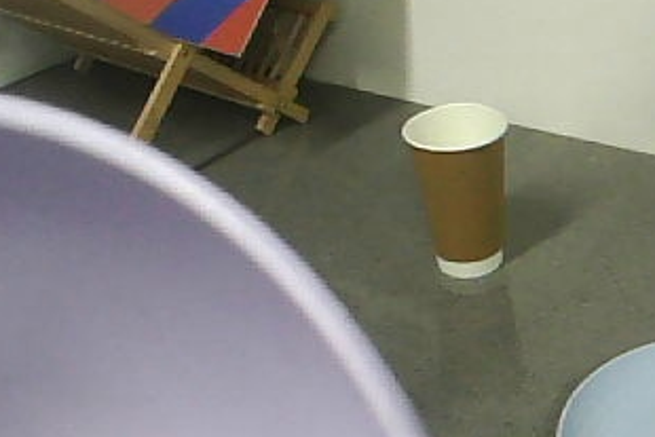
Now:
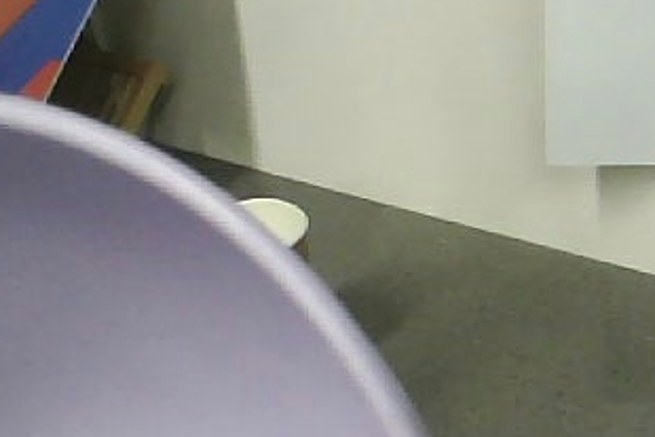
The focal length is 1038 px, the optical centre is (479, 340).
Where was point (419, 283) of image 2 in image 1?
[579, 193]
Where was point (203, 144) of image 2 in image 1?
[356, 78]
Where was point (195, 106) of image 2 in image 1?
[353, 43]
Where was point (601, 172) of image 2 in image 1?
out of view
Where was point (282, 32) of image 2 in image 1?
out of view
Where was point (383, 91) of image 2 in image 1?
[544, 22]
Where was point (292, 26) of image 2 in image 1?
out of view
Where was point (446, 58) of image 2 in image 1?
out of view
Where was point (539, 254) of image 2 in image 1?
out of view
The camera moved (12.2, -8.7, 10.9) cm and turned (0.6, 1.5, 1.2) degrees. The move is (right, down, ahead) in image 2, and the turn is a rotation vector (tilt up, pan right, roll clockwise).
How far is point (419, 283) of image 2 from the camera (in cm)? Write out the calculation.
Same point in image 1: (579, 193)
Lens distortion: small
With the camera's turn undone = (579, 193) rotated by (-0.6, -1.5, -1.2) degrees = (549, 203)
Disparity in x = 549 − 419 = 130 px
Pixels from centre = 549 − 479 = 70 px
Depth = (focal length × move right − pixels from centre × move ahead) / disparity = (1038 × 12.2 − 70 × 10.9) / 130 = (12663.6 − 763) / 130 = 11900.6 / 130 = 91.5 cm
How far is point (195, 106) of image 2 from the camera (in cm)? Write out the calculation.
Same point in image 1: (353, 43)
Lens distortion: small
With the camera's turn undone = (353, 43) rotated by (-0.6, -1.5, -1.2) degrees = (320, 57)
Disparity in x = 320 − 195 = 125 px
Pixels from centre = 320 − 479 = -159 px
Depth = (focal length × move right − pixels from centre × move ahead) / disparity = (1038 × 12.2 − (-159) × 10.9) / 125 = (12663.6 − (-1733.1)) / 125 = 14396.7 / 125 = 115.2 cm
